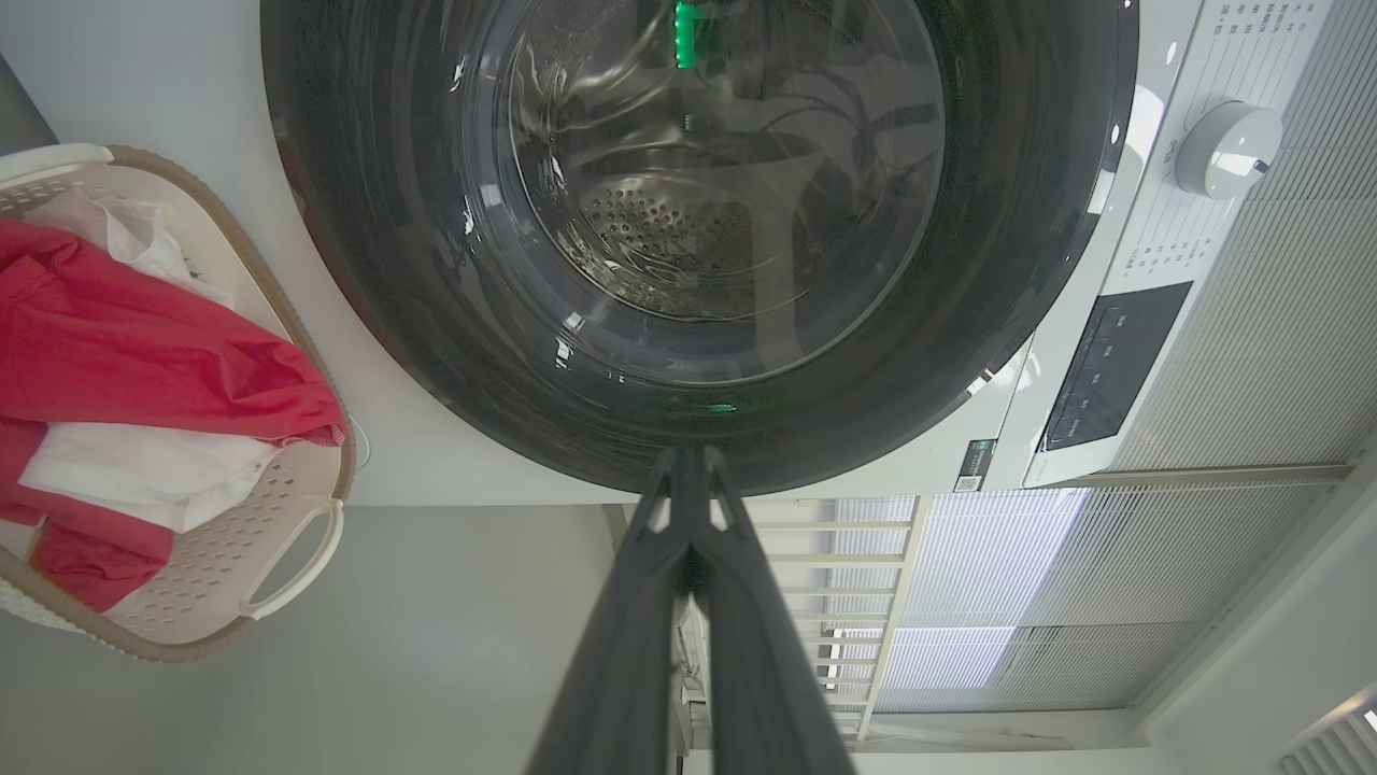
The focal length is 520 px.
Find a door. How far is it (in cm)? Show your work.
Position in the image: (355, 270)
Endpoints: (317, 247), (1077, 247)
Size in pixels = 1077 - 317 = 760 px
Actual size ≈ 48.3 cm
Depth = focal length × actual size / size in pixels = 520 × 48.3 / 760 = 33.0 cm
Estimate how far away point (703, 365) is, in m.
0.441
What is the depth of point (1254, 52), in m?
0.278
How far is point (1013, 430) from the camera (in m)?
0.408
